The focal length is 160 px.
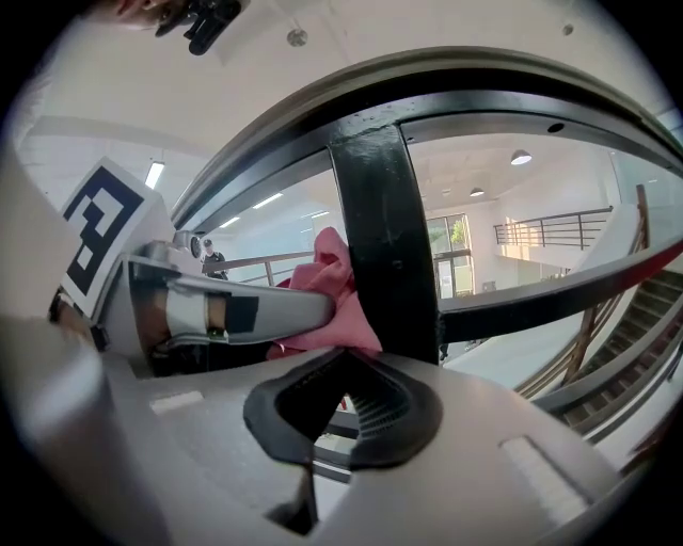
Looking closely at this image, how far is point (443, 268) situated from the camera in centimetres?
655.7

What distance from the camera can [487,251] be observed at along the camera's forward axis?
5.560m

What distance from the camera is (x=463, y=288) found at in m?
6.327

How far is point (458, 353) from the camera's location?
11.957 ft

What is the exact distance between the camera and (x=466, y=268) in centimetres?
618.6

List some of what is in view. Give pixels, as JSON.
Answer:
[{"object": "black post", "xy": [384, 246]}]
